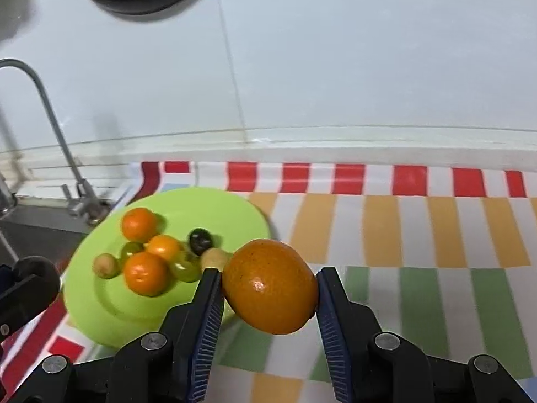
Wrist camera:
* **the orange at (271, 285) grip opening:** 3 centimeters
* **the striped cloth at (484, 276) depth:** 26 centimeters
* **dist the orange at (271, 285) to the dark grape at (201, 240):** 22 centimeters
